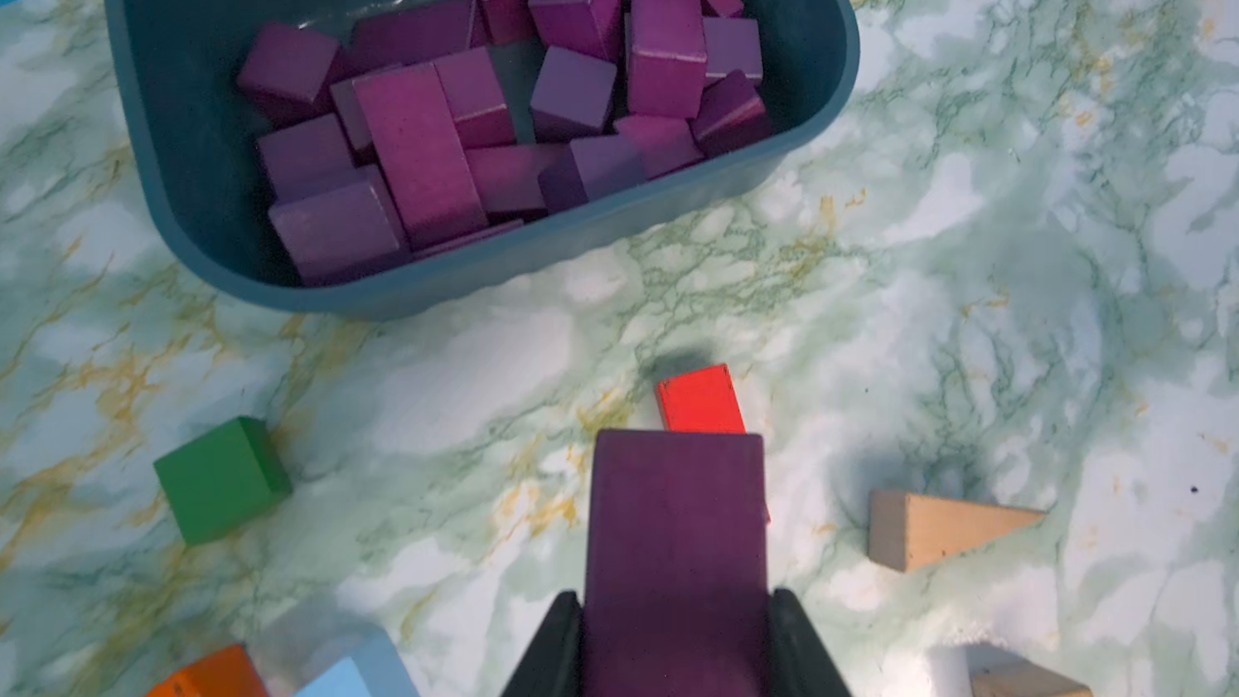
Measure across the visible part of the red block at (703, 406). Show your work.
True span ≈ 3.0 cm
Edges: (663, 418), (736, 397)
Span in the image = sqrt((736 - 663)^2 + (418 - 397)^2) = 76 px
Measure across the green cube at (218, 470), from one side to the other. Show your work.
True span ≈ 3.2 cm
Edges: (200, 436), (246, 521)
Span in the image = sqrt((246 - 200)^2 + (521 - 436)^2) = 97 px
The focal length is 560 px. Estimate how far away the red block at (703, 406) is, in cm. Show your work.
Distance from the camera = focal length * true span / span in the image = 560 * 3.0 / 76 = 22.1 cm
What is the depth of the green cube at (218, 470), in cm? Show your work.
Distance from the camera = focal length * true span / span in the image = 560 * 3.2 / 97 = 18.5 cm
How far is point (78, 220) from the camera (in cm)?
22.0
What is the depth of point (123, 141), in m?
0.23
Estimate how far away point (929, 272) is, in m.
0.27
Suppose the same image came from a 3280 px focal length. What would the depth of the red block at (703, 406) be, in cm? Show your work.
Distance from the camera = focal length * true span / span in the image = 3280 * 3.0 / 76 = 129.5 cm
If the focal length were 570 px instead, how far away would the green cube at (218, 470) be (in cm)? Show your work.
Distance from the camera = focal length * true span / span in the image = 570 * 3.2 / 97 = 18.8 cm
